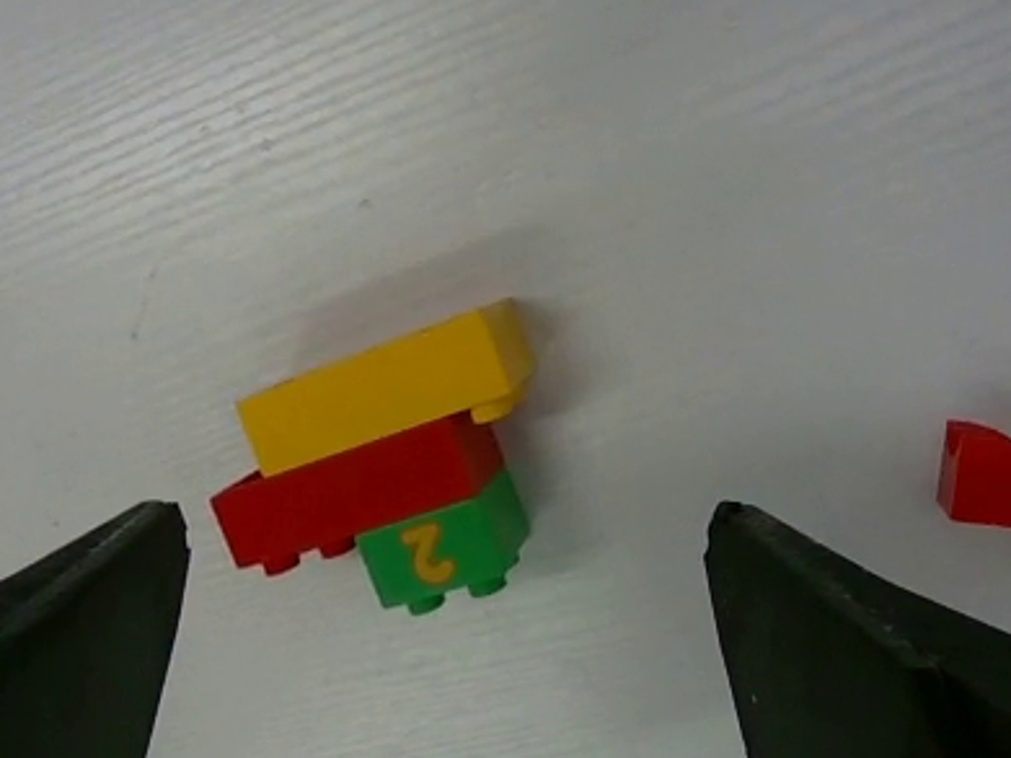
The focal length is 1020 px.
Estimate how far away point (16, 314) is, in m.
0.282
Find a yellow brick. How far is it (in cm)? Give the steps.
Location: (469, 360)
Opposite edges: (251, 443), (528, 350)
Size in pixels = sqrt((528 - 251)^2 + (443 - 350)^2) = 292 px
Physical size ≈ 6.7 cm
Depth = focal length * physical size / size in pixels = 1020 * 6.7 / 292 = 23.4 cm
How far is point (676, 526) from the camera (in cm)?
24.5
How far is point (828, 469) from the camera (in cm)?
23.4
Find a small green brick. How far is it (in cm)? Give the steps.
Location: (458, 544)
Opposite edges: (375, 588), (525, 519)
Size in pixels = sqrt((525 - 375)^2 + (588 - 519)^2) = 165 px
Physical size ≈ 3.9 cm
Depth = focal length * physical size / size in pixels = 1020 * 3.9 / 165 = 24.1 cm
